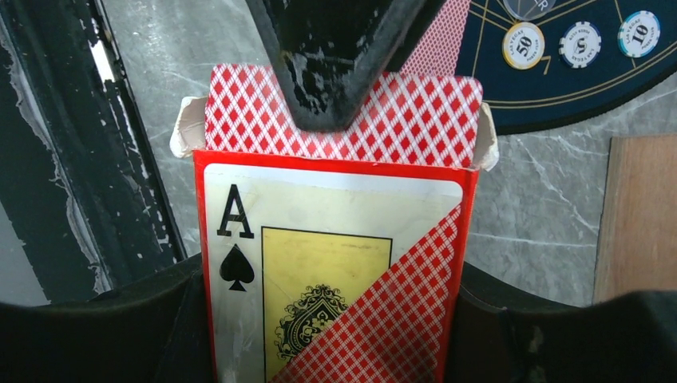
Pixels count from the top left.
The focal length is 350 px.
Question: How far is the box located at (335, 279) from me, looking through this camera? No need to be exact.
Answer: Roughly 3 inches from the viewpoint.

Question: From the camera's point of view, which is nearer: the surface at (78, 278) or the surface at (446, 140)?
Answer: The closer one is the surface at (446, 140).

Question: Compare the depth of the surface at (301, 45) and the surface at (502, 116). Which is farther?
Answer: I think the surface at (502, 116).

